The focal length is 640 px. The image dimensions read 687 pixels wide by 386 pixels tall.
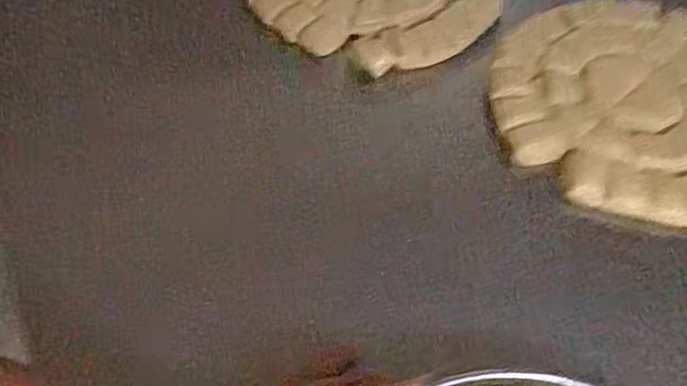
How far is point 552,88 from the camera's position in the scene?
67.2 centimetres

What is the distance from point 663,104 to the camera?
66.6 cm

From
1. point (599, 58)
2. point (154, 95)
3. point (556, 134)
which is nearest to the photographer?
point (154, 95)

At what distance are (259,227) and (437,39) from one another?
0.957ft

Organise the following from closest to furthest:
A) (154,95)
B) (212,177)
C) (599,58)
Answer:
1. (154,95)
2. (212,177)
3. (599,58)

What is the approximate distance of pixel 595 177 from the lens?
0.604 m

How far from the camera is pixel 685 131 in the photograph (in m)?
0.645

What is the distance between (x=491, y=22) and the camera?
0.730 m

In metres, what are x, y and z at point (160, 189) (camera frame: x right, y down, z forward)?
(-0.142, -0.003, 0.491)

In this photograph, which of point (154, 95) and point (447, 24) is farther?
point (447, 24)

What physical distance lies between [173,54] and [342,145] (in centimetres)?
26.9

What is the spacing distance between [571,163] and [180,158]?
0.361 m

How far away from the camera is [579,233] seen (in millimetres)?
593

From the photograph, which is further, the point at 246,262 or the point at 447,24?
the point at 447,24

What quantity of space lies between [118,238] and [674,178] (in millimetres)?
501

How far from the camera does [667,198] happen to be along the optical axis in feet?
1.967

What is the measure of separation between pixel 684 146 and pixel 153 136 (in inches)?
19.74

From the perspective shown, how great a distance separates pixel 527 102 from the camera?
0.657 metres

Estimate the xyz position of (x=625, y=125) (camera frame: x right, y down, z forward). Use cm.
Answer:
(27.8, -6.7, 64.2)

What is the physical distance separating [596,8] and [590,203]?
272mm

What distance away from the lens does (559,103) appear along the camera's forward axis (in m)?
0.657

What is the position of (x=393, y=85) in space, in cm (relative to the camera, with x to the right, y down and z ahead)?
(5.3, -11.4, 68.1)

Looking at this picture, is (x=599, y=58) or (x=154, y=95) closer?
(x=154, y=95)
